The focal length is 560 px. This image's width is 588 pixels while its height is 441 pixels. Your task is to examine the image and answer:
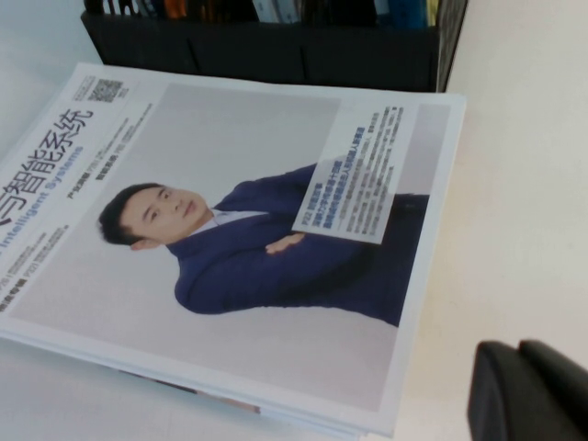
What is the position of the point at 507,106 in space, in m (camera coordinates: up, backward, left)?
(0.092, -0.407, -0.156)

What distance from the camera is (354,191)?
322 mm

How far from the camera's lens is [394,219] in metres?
0.306

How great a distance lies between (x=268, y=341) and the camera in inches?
10.66

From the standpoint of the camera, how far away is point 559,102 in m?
0.401

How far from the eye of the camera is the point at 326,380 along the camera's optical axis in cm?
25.4

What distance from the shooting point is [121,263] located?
31.7 centimetres

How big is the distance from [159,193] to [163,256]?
5.2cm

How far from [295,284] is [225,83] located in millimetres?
181

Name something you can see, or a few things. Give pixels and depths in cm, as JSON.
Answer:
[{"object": "stand", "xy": [277, 55], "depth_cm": 37.5}, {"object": "suited man", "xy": [240, 239], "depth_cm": 31.5}]

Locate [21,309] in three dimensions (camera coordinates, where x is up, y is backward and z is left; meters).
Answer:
(-0.042, -0.307, 0.148)

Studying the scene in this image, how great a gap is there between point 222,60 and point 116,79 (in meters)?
0.091

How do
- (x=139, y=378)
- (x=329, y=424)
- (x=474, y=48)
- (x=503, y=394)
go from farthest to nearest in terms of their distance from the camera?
(x=474, y=48) > (x=139, y=378) > (x=329, y=424) > (x=503, y=394)

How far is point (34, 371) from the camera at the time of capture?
335 mm

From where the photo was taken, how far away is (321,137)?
13.91 inches

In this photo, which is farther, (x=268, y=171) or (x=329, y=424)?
(x=268, y=171)

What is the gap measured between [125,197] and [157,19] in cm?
13.2

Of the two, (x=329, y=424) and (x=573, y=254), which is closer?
(x=329, y=424)
